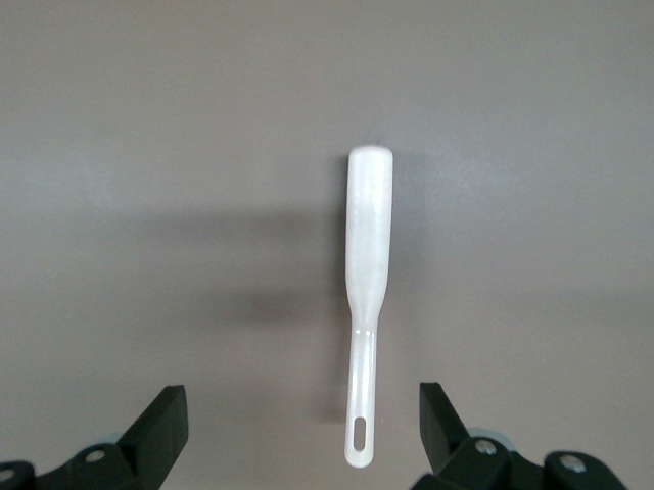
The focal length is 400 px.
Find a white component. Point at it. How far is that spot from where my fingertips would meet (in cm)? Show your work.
Where the fingertips would meet: pixel (303, 390), depth ~ 16.4 cm
White component: pixel (371, 162), depth ~ 33.9 cm
Forward = object depth - fingertip depth = 33.9 - 16.4 = 17.5 cm
Right of the fingertips ~ 4.7 cm
Down from the fingertips ~ -13.2 cm
Total distance = sqrt(forward**2 + right**2 + down**2) = sqrt(17.5**2 + 4.7**2 + (-13.2)**2) = 22.4 cm
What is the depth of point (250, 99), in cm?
38.9
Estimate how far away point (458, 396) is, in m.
0.41
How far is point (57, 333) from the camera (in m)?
0.43
